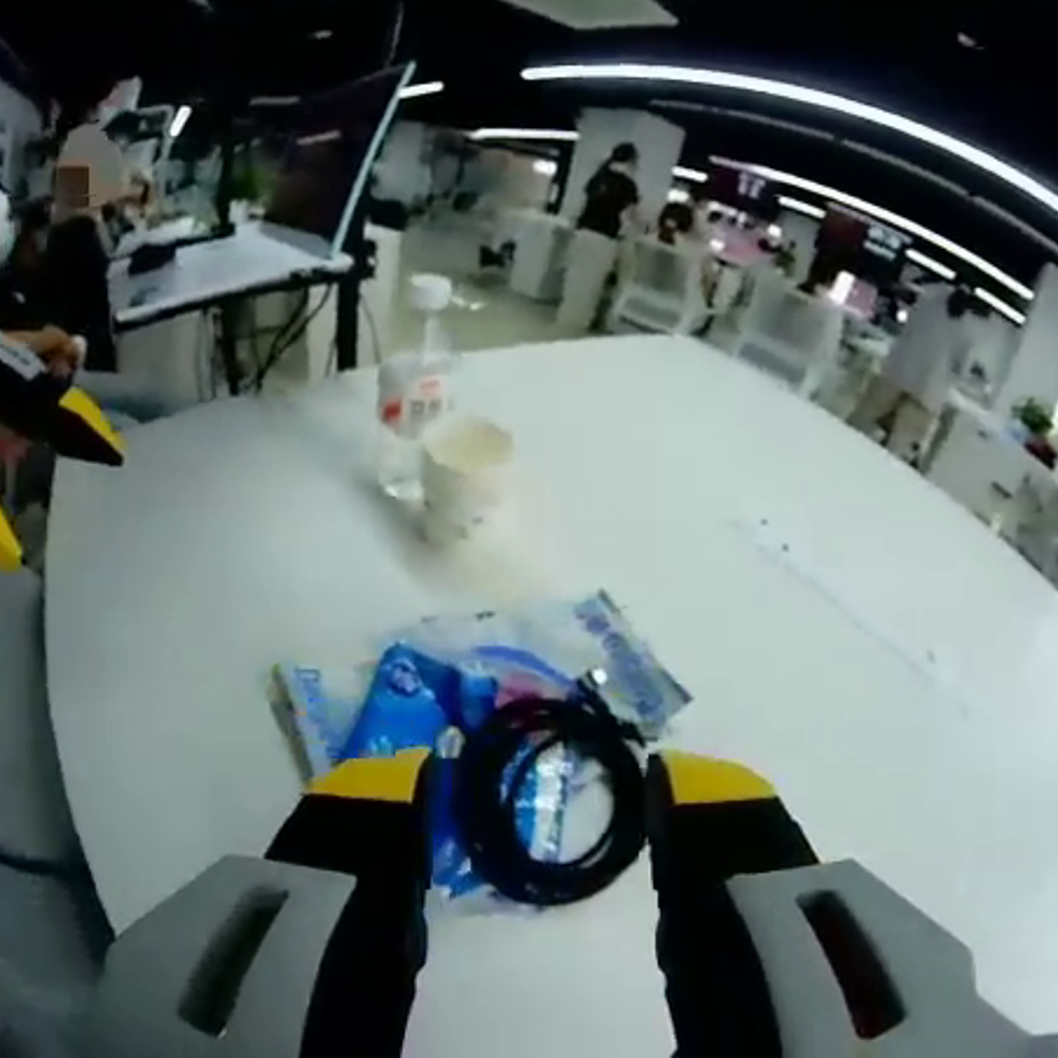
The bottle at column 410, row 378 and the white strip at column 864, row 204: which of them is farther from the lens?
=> The white strip, I'd say.
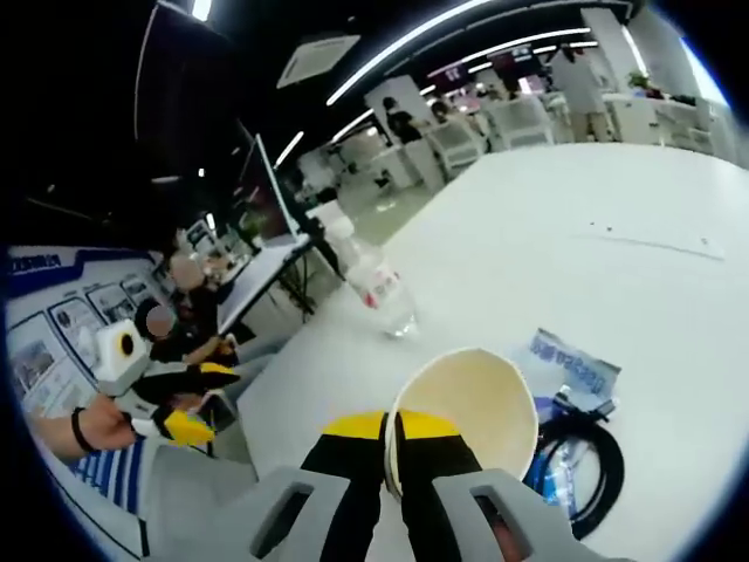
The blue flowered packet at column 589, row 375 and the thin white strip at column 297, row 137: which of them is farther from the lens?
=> The thin white strip, I'd say.
